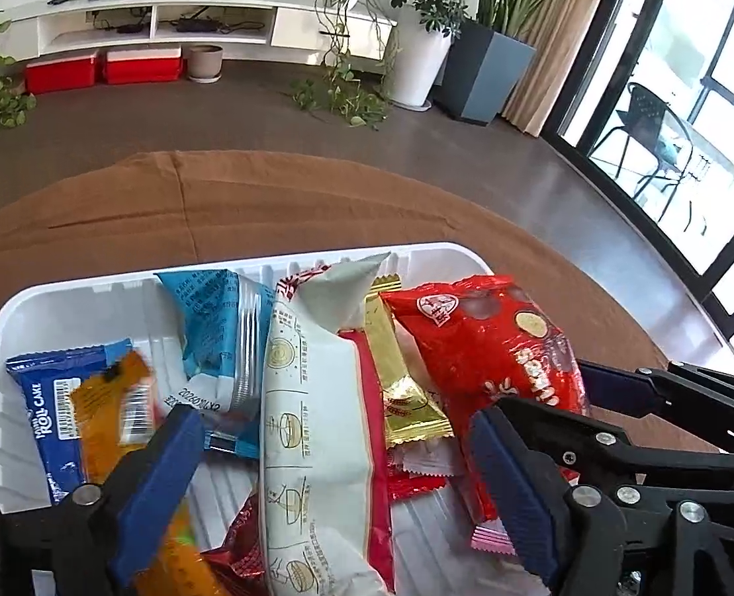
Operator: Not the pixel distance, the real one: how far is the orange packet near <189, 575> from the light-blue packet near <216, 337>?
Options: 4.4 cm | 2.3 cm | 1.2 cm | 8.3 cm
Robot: 8.3 cm
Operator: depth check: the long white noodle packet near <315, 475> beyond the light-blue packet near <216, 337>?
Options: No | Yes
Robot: No
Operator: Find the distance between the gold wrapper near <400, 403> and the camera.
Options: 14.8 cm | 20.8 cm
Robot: 14.8 cm
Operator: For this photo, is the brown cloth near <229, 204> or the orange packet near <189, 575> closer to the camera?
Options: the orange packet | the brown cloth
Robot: the orange packet
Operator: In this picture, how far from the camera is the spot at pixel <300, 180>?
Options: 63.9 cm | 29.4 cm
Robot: 29.4 cm
